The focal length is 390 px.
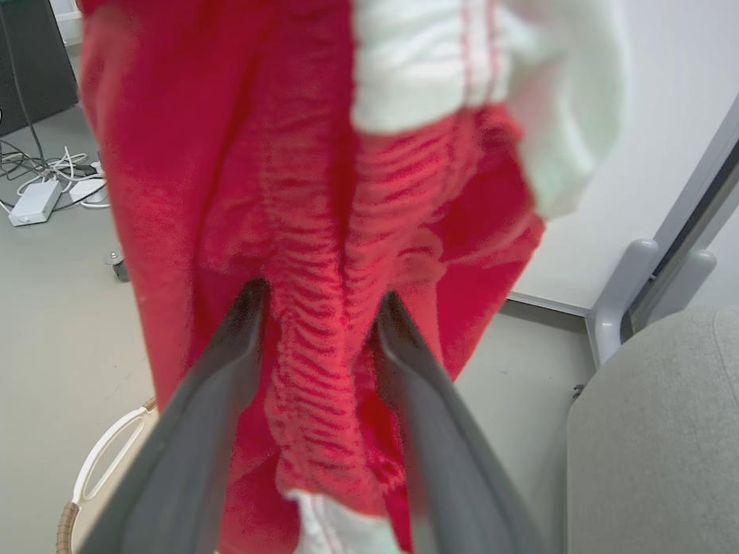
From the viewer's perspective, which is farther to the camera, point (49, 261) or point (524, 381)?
point (49, 261)

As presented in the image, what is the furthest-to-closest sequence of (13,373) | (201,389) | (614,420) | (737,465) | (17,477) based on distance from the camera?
(13,373)
(17,477)
(614,420)
(737,465)
(201,389)

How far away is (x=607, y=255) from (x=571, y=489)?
38.5 cm

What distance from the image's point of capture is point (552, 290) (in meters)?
0.736

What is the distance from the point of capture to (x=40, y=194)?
997 mm

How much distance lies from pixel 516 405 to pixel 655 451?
34.4cm

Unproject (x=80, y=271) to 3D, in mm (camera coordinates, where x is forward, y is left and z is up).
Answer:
(805, 660, 12)

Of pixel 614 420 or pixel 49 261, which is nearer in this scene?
pixel 614 420

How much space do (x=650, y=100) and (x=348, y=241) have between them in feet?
1.997

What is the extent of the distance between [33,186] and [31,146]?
17.59 inches

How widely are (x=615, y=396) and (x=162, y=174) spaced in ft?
1.558

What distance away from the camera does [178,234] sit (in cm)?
8.0

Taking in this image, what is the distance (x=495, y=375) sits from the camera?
2.324ft

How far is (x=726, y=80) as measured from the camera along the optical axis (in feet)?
1.589

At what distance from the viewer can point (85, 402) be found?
1.897 feet

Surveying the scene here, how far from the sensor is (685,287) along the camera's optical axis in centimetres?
65.4

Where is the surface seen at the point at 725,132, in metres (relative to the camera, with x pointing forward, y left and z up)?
(0.518, -0.447, 0.182)

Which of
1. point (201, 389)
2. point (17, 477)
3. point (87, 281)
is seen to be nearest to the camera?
point (201, 389)

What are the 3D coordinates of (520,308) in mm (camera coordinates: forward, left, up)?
(841, -305, -64)

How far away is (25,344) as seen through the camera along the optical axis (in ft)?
2.121

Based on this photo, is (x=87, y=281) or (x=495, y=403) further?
(x=87, y=281)

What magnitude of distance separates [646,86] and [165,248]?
62.3 cm

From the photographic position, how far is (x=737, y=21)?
1.467ft
